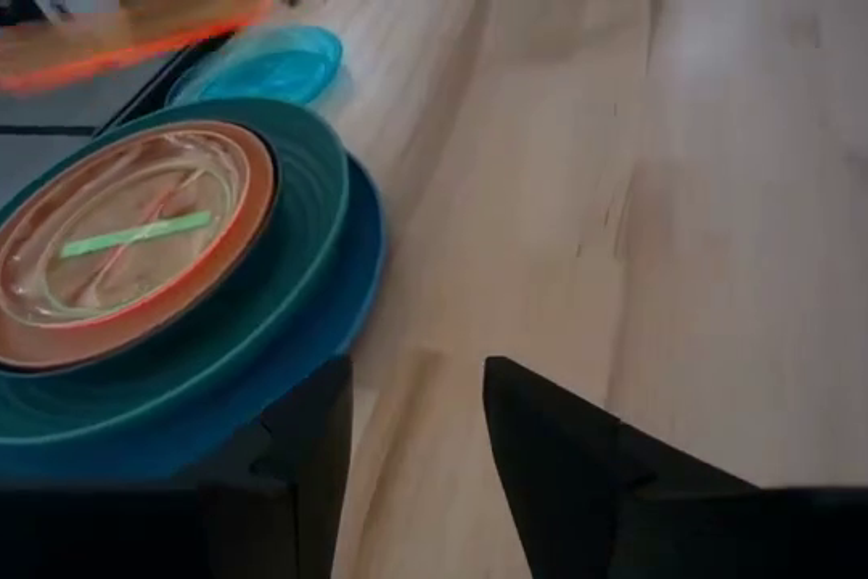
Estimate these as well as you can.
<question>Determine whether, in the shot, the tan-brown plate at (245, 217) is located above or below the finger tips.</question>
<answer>above</answer>
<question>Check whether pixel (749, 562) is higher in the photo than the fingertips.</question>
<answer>no</answer>
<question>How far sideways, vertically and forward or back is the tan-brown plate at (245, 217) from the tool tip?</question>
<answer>left 82 millimeters, up 0 millimeters, forward 173 millimeters</answer>
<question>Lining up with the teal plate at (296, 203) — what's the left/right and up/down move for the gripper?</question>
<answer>left 57 millimeters, up 5 millimeters</answer>
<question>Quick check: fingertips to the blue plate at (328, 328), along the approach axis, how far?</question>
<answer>125 millimeters</answer>
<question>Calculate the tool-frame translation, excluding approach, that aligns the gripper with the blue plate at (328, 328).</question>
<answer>left 35 millimeters, down 42 millimeters</answer>
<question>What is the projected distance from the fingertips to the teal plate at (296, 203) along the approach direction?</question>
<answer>191 millimeters</answer>
